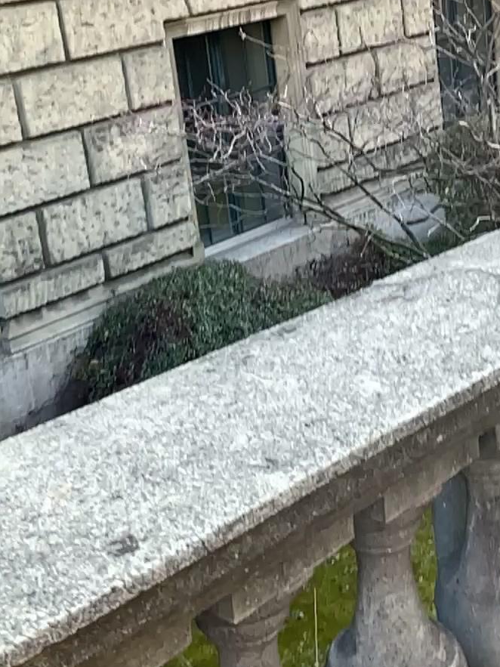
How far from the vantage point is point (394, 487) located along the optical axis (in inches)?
60.6

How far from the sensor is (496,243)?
72.2 inches

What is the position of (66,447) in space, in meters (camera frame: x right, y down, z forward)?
(-0.19, 0.12, 1.32)

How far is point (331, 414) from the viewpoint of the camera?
1.33m

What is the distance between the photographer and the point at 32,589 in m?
1.07

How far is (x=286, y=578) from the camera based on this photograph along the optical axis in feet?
4.70

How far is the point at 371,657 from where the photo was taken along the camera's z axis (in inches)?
65.5

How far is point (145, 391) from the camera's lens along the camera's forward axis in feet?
4.78

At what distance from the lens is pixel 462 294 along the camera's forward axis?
1.63 metres

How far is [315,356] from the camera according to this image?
4.82ft
